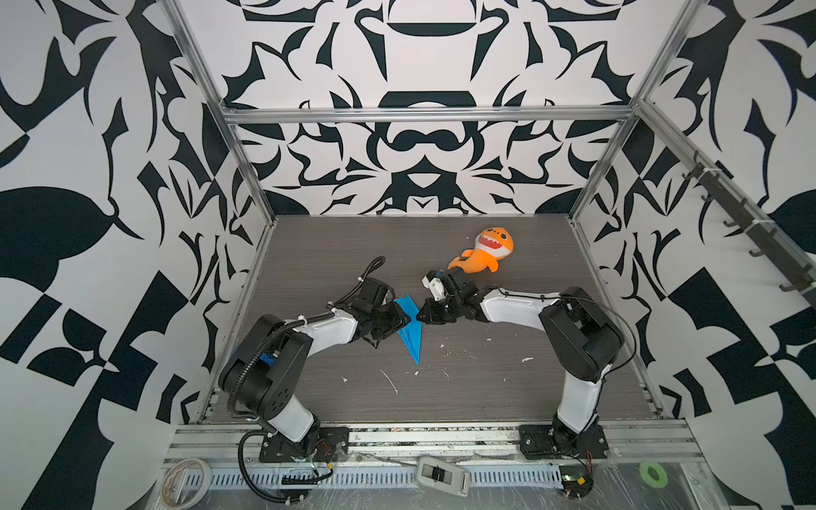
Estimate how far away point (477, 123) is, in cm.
100.8
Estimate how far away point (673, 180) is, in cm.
83.3
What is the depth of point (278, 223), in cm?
124.3
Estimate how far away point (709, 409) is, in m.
0.72
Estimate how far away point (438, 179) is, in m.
1.17
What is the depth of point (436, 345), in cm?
91.4
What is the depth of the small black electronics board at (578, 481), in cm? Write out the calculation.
Real size ≈ 6.5 cm
Endpoints: (562, 481), (593, 481)
Size in the image = 593 - 562 = 31 px
Focal length ≈ 320 px
Distance = focal length · real size / size in the image = 320 · 6.5 / 31 = 67.1 cm
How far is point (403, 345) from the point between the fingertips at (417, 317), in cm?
8.7
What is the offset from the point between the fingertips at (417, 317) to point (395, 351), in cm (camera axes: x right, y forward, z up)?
-6.2, -2.9, -9.0
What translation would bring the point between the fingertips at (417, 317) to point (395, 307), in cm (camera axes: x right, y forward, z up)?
-5.9, -9.6, 4.7
